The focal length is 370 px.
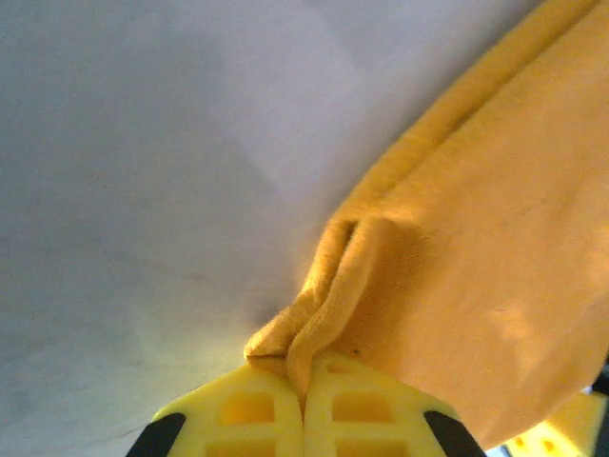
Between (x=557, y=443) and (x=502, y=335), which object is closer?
(x=502, y=335)

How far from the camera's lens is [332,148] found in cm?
6.1

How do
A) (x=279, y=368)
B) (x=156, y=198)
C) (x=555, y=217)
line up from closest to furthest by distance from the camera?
(x=156, y=198)
(x=279, y=368)
(x=555, y=217)

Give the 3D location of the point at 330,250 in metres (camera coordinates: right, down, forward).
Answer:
(0.006, 0.004, 0.072)

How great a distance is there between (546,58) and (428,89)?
22 mm

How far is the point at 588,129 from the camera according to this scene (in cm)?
8.0

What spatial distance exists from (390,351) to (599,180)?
2.72 inches

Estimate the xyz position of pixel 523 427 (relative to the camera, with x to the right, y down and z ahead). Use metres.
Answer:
(0.097, 0.085, 0.159)

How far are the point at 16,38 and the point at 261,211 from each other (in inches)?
1.46

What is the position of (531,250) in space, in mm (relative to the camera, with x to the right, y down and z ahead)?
(62, 6, 98)

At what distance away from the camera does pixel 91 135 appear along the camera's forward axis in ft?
0.143

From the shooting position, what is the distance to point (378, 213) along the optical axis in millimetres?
70

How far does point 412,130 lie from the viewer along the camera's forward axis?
0.214 feet

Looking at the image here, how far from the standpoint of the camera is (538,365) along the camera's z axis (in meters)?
0.137

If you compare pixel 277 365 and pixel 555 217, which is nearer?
pixel 277 365

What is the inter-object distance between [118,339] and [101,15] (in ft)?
0.165

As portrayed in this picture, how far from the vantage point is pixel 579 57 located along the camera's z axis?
65 mm

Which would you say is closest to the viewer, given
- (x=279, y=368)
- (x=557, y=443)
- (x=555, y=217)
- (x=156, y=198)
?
(x=156, y=198)

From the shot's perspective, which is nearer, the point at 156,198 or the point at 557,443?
the point at 156,198

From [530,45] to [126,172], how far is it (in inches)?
2.72

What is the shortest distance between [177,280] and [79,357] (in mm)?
21

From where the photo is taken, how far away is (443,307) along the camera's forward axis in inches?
3.63

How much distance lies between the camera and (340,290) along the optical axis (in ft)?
0.236
